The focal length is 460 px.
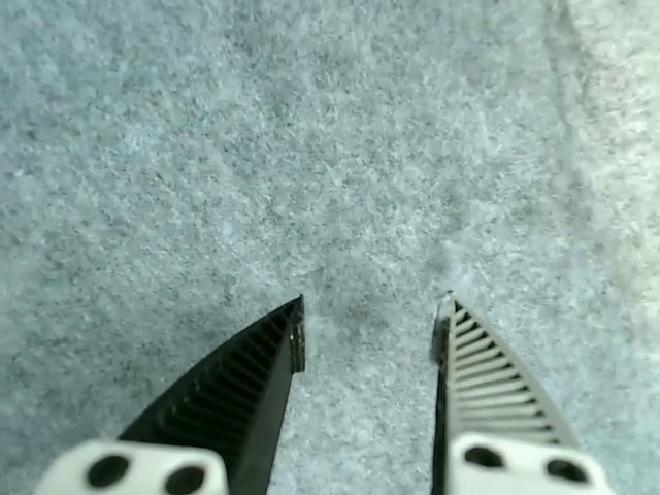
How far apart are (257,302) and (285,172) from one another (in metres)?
0.043

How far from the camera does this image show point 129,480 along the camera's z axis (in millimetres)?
69

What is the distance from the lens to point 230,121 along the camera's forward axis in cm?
12.8

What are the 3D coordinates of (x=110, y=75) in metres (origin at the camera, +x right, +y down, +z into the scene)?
(-0.058, -0.046, 0.124)

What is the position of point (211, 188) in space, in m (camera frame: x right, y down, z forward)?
(-0.034, -0.017, 0.134)

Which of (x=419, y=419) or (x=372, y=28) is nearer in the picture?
(x=372, y=28)

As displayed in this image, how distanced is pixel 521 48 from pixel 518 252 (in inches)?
2.32

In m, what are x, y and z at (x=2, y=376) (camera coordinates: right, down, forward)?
(-0.109, 0.043, 0.154)

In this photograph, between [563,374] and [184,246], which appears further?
[563,374]

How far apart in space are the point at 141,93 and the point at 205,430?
0.294 ft

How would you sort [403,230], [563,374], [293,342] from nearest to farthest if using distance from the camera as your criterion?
1. [293,342]
2. [403,230]
3. [563,374]

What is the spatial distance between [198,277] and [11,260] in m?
0.055

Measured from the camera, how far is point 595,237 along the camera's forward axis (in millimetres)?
146

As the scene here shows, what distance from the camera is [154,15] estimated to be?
0.119 meters

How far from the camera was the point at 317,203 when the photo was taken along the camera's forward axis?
13.8cm

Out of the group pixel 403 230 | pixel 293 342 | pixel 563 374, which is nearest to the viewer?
pixel 293 342

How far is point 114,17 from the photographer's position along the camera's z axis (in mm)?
119

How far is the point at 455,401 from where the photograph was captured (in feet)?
0.289

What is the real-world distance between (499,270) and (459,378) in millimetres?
63

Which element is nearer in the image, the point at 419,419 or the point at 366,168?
the point at 366,168

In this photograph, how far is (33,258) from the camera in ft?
0.462

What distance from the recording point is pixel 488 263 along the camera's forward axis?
0.482 ft

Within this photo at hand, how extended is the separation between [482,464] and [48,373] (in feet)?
0.465
